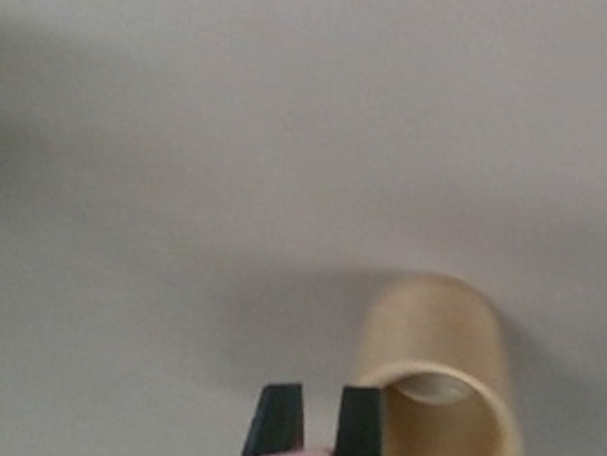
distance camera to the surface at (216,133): 498 millimeters
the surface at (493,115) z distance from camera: 470 millimeters
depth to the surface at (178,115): 498 millimeters
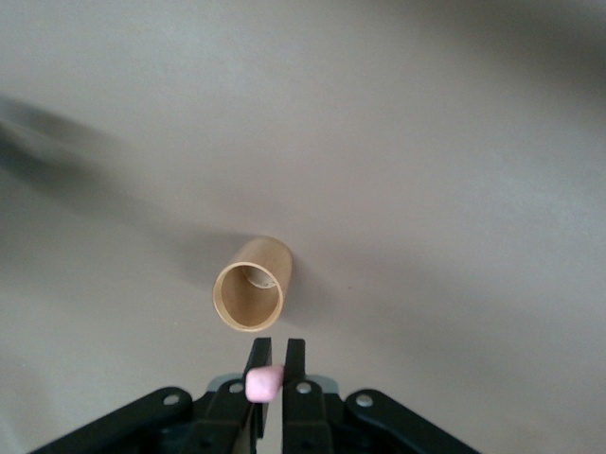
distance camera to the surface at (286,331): 550 millimeters
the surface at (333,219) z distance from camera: 508 millimeters
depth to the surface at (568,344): 531 millimeters
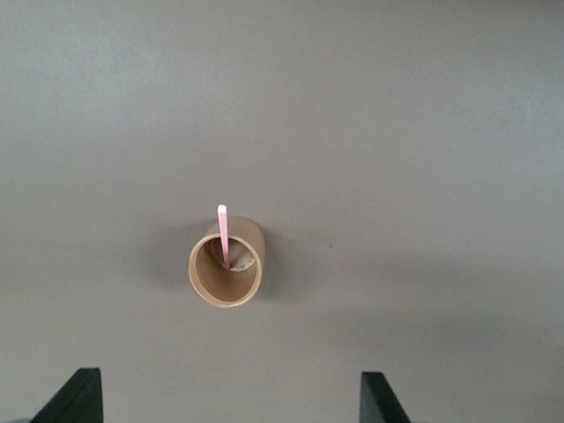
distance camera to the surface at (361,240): 592 millimeters
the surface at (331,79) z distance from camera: 560 millimeters
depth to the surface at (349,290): 603 millimeters
